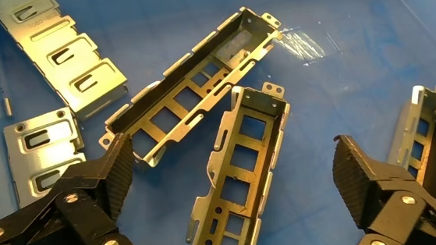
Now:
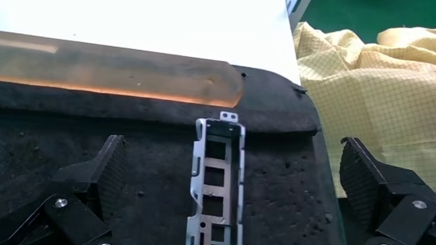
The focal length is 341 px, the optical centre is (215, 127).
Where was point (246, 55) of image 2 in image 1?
out of view
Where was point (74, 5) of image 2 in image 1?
out of view
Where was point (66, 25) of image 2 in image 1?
out of view
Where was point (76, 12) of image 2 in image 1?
out of view
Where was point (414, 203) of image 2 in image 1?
on the gripper
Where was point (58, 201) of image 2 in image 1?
on the gripper
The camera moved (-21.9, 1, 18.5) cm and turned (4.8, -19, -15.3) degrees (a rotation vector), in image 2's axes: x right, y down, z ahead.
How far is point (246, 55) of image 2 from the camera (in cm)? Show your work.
Same point in image 1: out of view, so can't triangulate
Depth by eye ≈ 33.9 cm
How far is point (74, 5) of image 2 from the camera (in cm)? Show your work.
Same point in image 1: out of view, so can't triangulate
Depth by eye ≈ 31.5 cm
